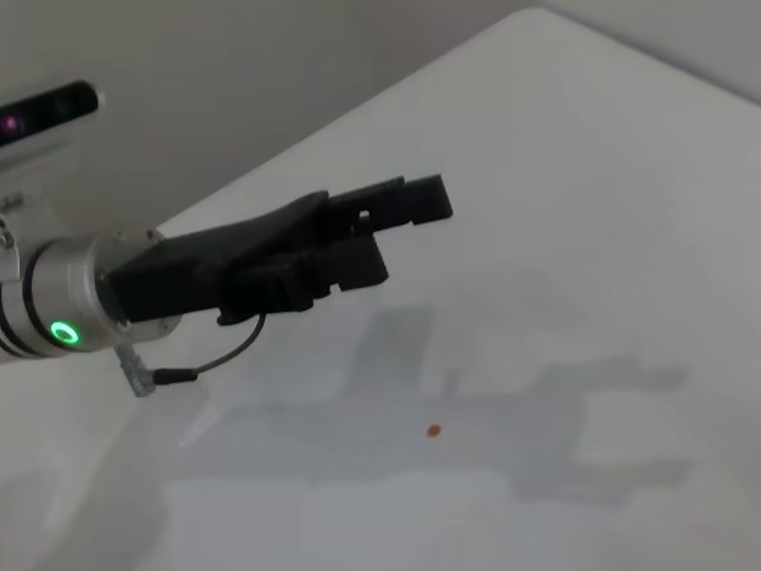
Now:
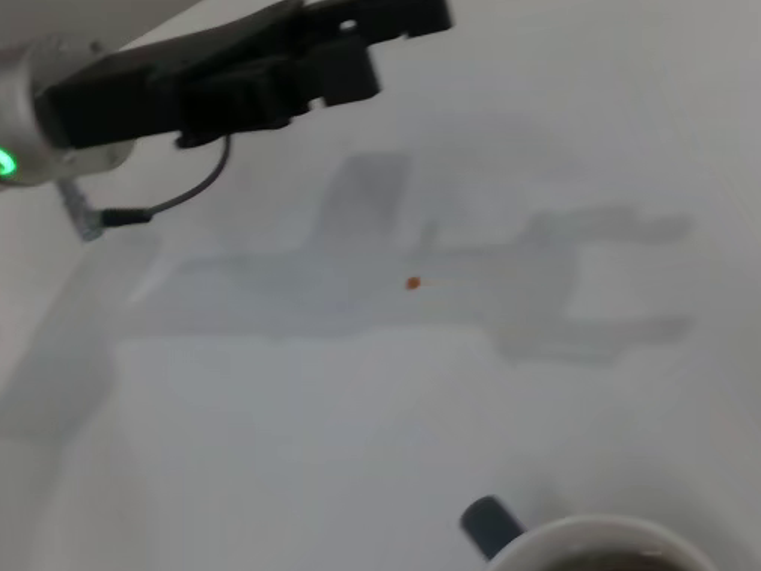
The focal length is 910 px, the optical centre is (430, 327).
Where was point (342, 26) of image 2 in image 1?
[361, 214]
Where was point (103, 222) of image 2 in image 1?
[154, 380]
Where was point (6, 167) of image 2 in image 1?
[73, 337]
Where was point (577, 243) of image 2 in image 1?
[584, 390]
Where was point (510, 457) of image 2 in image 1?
out of view
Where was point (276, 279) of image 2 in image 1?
[310, 427]
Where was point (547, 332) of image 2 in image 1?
[556, 475]
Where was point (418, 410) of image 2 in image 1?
[436, 551]
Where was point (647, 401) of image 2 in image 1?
[648, 542]
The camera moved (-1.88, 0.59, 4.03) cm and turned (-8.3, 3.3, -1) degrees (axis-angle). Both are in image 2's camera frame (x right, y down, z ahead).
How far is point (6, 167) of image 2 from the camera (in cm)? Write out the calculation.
In image 1: (73, 337)
Lens distortion: small
Without the rotation = (73, 337) rotated by (8.3, -3.3, 1) degrees = (8, 196)
Parallax in y = 196 − 167 = 29 px
Pixels from centre = 196 − 327 = -131 px
Depth = (focal length × move down − pixels from centre × move ahead) ÷ parallax = (910 × 0.59 − (-131) × 4.03) ÷ 29 = (536.9 − (-527.93)) ÷ 29 = 1064.83 ÷ 29 = 36.7 cm
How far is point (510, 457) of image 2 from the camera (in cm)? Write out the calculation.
In image 1: out of view, so can't triangulate
Depth ≈ 39.0 cm
